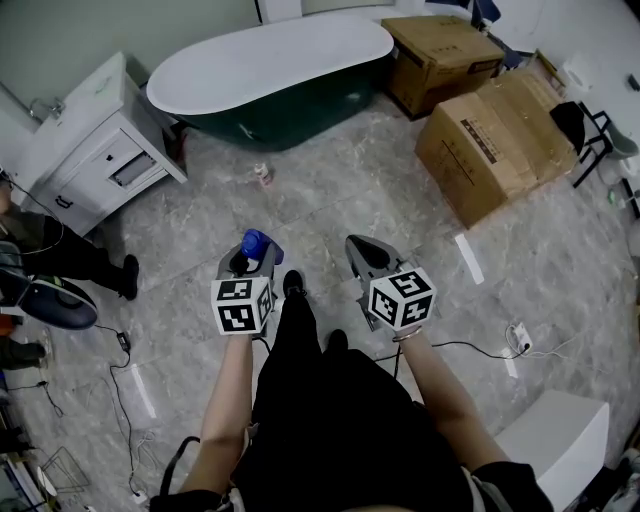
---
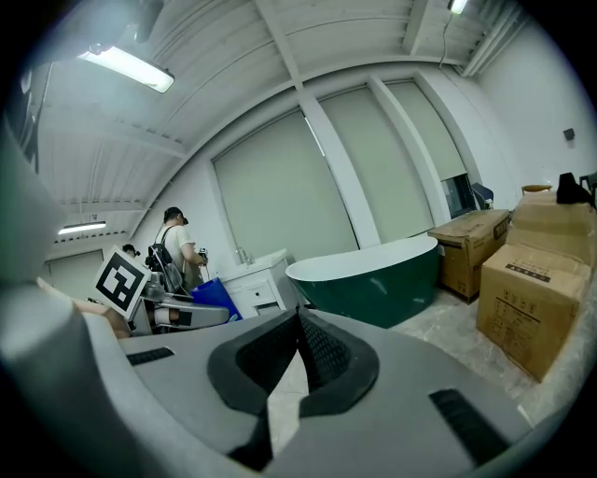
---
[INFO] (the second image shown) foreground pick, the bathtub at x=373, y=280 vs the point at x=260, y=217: The bathtub at x=373, y=280
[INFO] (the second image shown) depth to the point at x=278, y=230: 5.7 ft
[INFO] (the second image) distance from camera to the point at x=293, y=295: 4.7 ft
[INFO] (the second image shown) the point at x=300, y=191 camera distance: 5.3 ft
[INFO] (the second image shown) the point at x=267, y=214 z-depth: 5.7 ft
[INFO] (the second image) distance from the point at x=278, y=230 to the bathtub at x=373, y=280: 4.1 ft
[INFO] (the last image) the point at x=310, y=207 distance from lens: 5.3 ft
